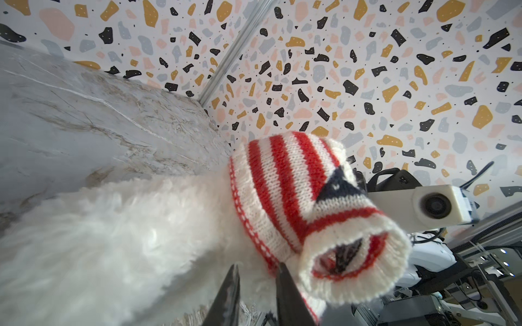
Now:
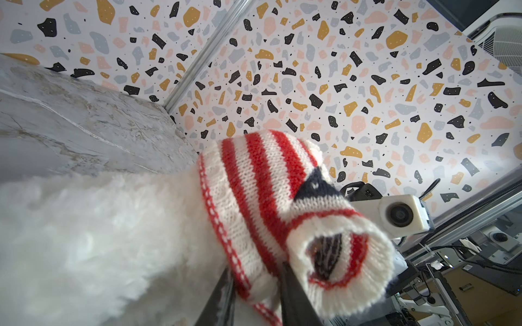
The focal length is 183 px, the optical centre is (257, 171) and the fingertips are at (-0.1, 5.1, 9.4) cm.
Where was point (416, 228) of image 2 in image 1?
[454, 220]
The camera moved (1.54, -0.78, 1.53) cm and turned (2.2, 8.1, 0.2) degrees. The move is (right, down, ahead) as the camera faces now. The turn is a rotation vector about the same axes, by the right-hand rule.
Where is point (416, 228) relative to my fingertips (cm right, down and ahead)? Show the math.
Match in image 1: (454, 220)
Lens distortion: small
Corrected for the turn = (454, 220) rotated by (-2.2, -8.1, -0.2) degrees = (407, 220)
Parallax in x = 407 − 416 = -9 px, too small to triangulate
Estimated depth ≈ 16.3 cm
Right of the camera ≈ 14.2 cm
Down from the camera ≈ 4.7 cm
Offset = (right, down, depth) − fingertips = (14.2, 4.7, 16.3) − (-0.1, 5.1, 9.4) = (14.3, -0.4, 6.9) cm
Between the fingers? no
